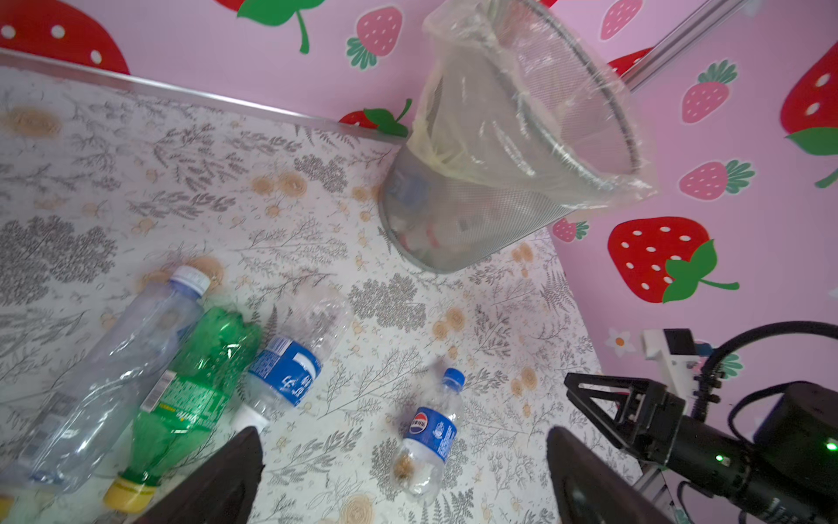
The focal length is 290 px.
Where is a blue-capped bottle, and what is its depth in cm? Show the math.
Position in the image: (420, 459)
Opposite edges: (408, 427), (453, 441)
Size in pixels = √((453 − 408)² + (441 − 427)²) = 47 px
Physical size ≈ 5.8 cm
Depth = focal length × physical size / size in pixels = 290 × 5.8 / 47 = 35.8 cm
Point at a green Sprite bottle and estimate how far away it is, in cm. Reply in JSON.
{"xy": [181, 408], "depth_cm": 24.8}
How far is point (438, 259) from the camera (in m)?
0.48
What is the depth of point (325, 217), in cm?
44.8
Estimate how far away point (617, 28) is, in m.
0.52
